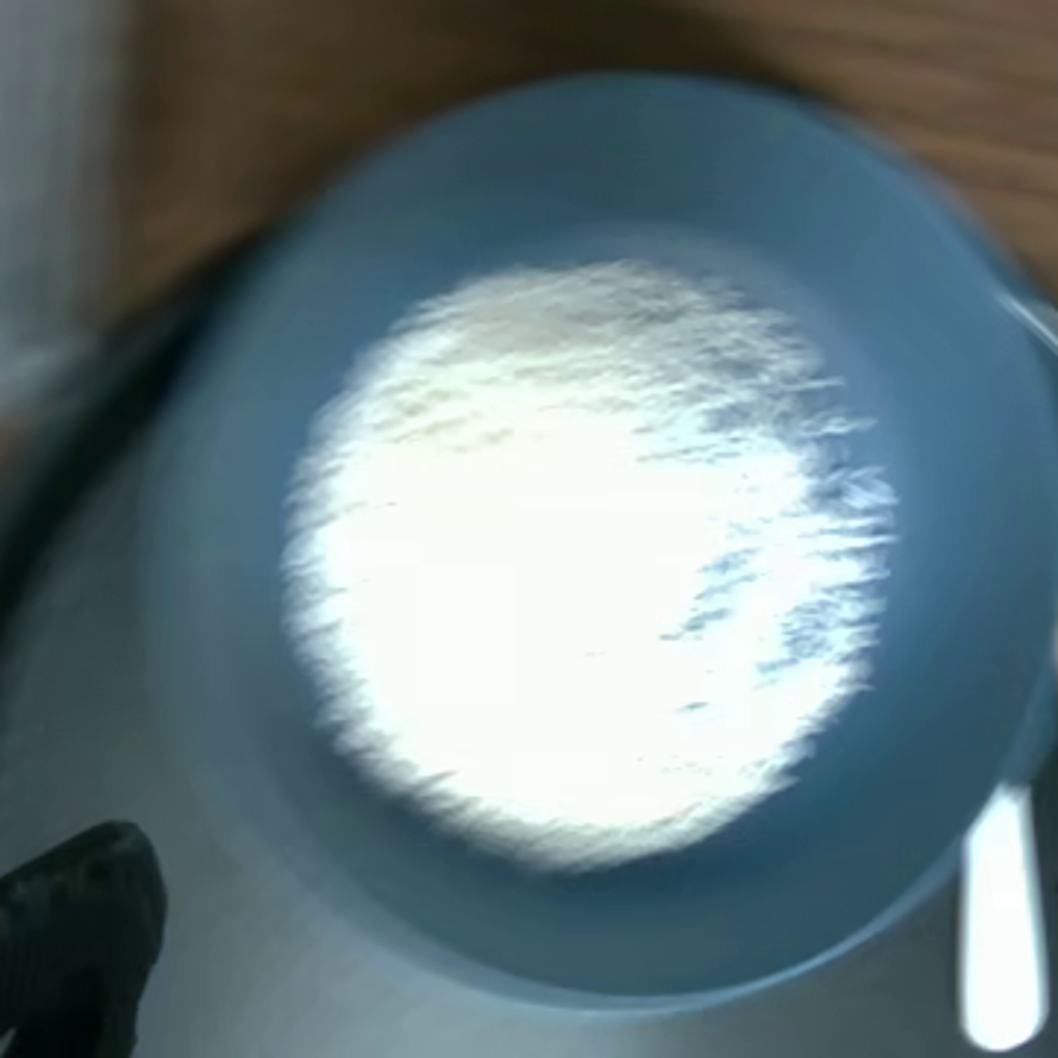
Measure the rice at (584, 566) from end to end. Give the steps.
Real span ≈ 15.5 cm
Endpoints: (541, 869), (628, 264)
Apparent span = √((628 - 541)² + (869 - 264)²) = 611 px
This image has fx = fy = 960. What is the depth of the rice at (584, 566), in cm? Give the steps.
Depth = focal length × real span / apparent span = 960 × 15.5 / 611 = 24.4 cm
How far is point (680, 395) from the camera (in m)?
0.248
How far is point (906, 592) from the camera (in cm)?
25.2
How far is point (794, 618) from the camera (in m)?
0.258
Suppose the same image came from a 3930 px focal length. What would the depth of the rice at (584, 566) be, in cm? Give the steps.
Depth = focal length × real span / apparent span = 3930 × 15.5 / 611 = 99.7 cm
